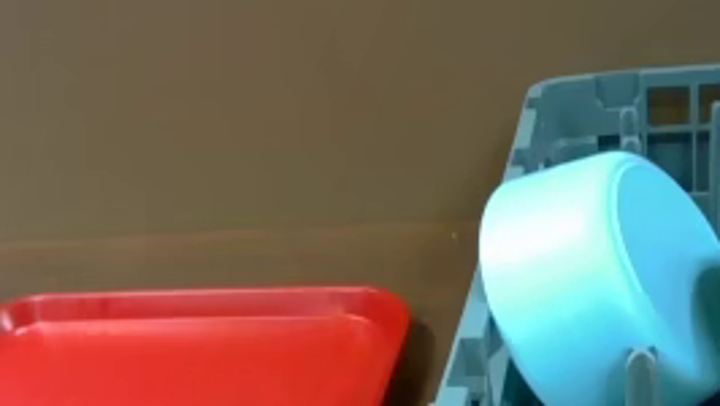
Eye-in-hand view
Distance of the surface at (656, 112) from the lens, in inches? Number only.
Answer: 22.0
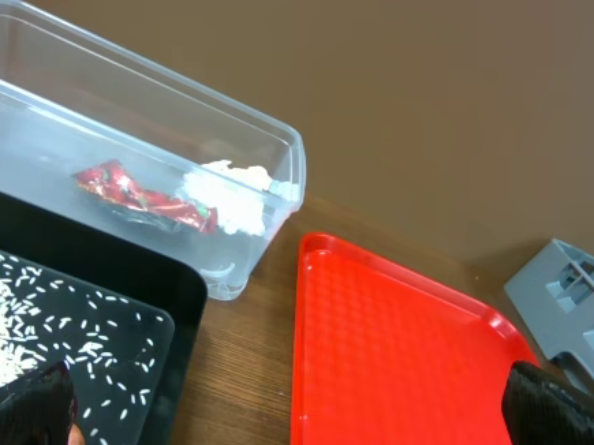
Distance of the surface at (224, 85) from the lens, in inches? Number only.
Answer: 22.0
